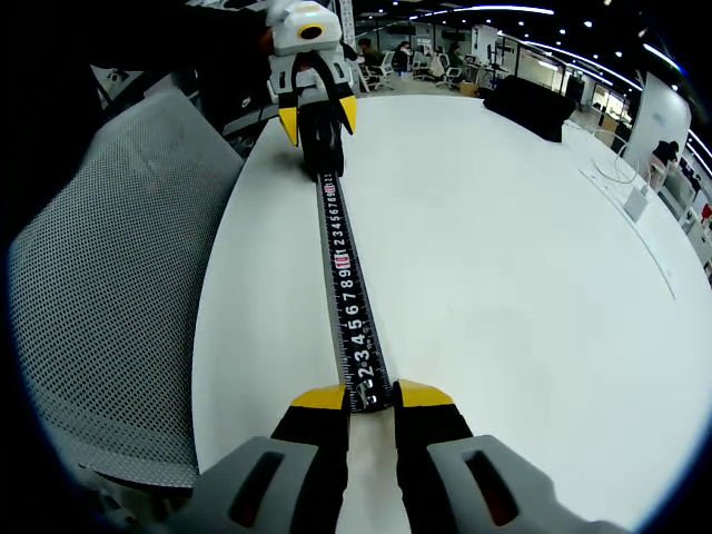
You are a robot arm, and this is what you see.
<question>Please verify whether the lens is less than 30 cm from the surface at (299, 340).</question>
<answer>yes</answer>
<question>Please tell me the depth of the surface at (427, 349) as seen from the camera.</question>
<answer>approximately 13.6 cm</answer>
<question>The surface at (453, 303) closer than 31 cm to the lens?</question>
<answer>yes</answer>
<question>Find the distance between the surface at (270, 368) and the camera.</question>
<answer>approximately 13.6 cm</answer>
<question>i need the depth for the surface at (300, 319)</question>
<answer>approximately 15.5 cm</answer>
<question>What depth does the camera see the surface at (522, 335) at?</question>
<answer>approximately 13.2 cm</answer>
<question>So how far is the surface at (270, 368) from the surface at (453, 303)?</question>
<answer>approximately 12.9 cm</answer>
